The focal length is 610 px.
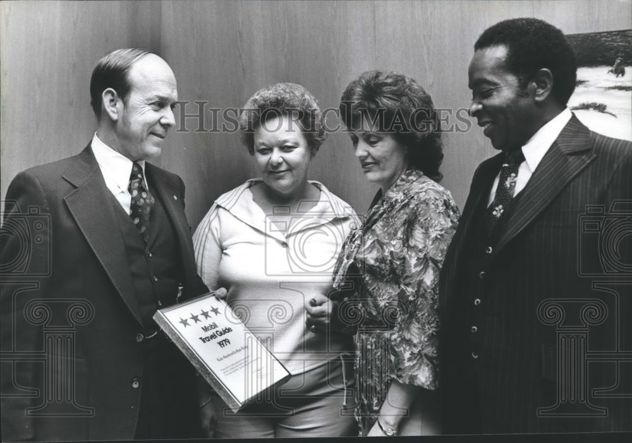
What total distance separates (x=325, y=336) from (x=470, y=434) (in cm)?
85

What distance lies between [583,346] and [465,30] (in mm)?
1694

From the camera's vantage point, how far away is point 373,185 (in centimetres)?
299

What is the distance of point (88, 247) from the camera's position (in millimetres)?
2871

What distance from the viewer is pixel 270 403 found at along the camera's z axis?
2.98 meters

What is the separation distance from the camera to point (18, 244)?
2.99 m

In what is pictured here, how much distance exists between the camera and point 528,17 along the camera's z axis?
3.04m

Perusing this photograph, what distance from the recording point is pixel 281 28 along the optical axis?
3.10 metres

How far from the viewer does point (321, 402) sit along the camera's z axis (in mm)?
3002

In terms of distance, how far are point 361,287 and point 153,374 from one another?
3.54ft

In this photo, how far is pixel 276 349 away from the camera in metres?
2.99

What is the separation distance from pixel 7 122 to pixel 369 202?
188 centimetres

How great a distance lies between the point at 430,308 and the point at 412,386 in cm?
37

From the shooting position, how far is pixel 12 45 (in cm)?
308

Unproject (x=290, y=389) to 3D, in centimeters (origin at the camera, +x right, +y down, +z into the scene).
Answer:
(-13, 83, 298)

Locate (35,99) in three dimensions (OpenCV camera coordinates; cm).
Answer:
(-142, -62, 307)

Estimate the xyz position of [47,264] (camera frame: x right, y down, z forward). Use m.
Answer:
(-1.31, 0.21, 2.95)

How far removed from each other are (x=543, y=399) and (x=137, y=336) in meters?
1.97
